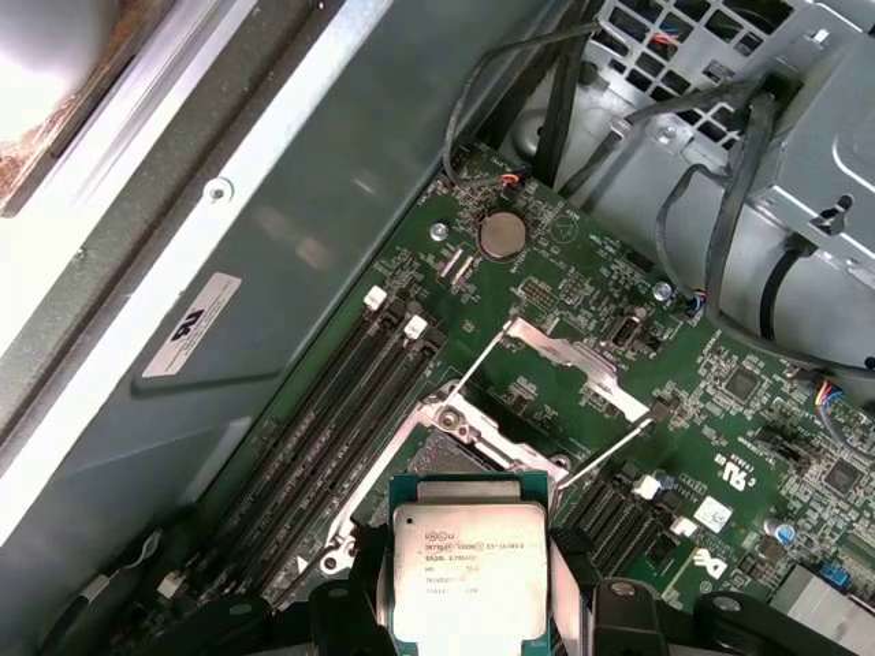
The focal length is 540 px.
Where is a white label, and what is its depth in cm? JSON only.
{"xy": [220, 287], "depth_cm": 13.0}
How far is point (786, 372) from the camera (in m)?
0.234
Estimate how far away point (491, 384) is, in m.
0.238
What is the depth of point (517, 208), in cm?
23.9
